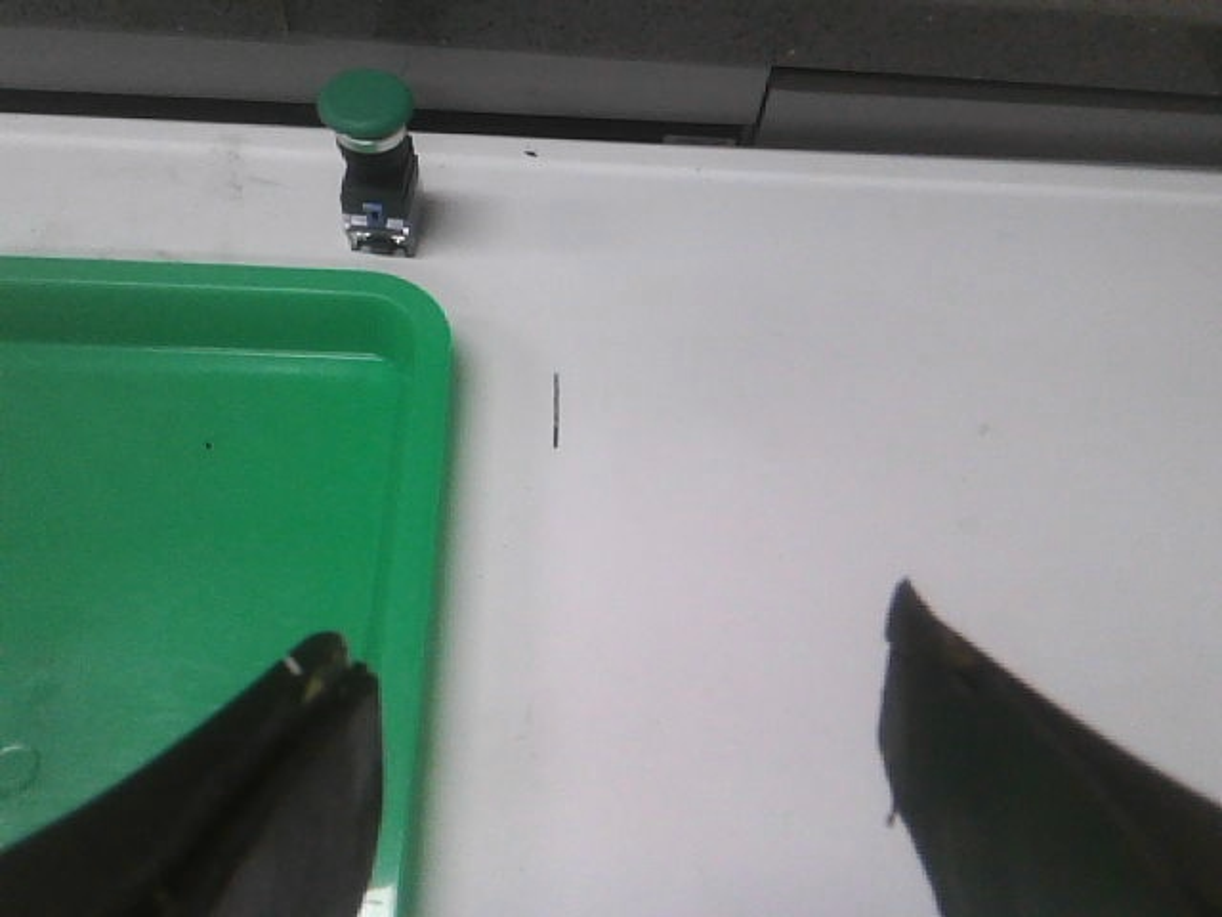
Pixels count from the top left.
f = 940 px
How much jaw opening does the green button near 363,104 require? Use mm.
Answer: about 37 mm
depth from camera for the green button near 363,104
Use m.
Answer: about 0.377 m
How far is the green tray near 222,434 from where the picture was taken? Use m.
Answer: about 0.374 m
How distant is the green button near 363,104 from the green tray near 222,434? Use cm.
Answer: about 14.3 cm
